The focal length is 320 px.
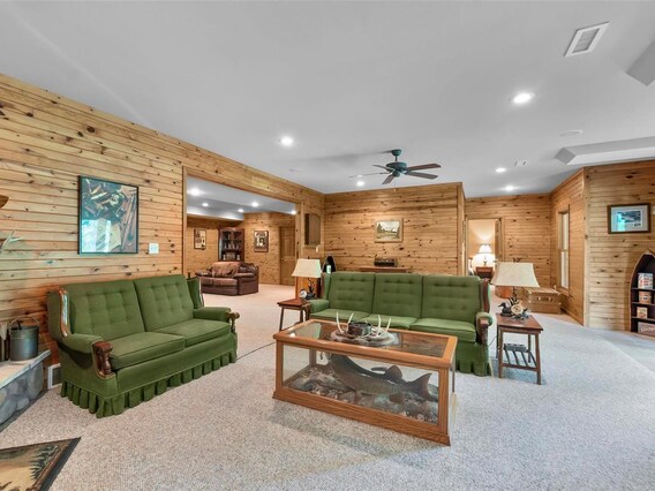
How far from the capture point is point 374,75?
2.74 m

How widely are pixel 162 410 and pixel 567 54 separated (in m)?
4.19

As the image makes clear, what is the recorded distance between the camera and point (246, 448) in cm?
207

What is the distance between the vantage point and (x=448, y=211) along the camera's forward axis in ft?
24.3

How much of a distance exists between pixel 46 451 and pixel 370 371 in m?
2.39

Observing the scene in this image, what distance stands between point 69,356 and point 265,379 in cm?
170

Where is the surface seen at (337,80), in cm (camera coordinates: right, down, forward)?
(8, -146, 280)

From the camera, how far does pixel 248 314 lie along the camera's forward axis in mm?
6464

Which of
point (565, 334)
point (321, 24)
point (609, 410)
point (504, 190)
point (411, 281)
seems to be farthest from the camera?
point (504, 190)

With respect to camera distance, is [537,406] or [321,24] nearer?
[321,24]

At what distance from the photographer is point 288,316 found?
20.9 feet

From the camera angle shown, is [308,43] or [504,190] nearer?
[308,43]

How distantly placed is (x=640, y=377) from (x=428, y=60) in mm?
3831

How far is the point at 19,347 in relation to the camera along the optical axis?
2553mm

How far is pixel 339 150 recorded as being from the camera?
4.83 meters

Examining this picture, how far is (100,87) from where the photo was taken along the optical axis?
2.86 meters

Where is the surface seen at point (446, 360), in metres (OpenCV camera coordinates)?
(0.81, 0.79, 2.21)

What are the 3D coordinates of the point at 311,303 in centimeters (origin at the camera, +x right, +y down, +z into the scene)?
(-21, 77, 422)

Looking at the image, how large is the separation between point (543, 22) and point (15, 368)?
4.53m

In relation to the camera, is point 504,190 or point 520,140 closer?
point 520,140

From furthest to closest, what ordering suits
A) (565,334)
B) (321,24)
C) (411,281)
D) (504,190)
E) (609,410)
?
(504,190) > (565,334) > (411,281) > (609,410) > (321,24)

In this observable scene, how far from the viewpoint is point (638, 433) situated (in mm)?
2342

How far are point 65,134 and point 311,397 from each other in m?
3.44
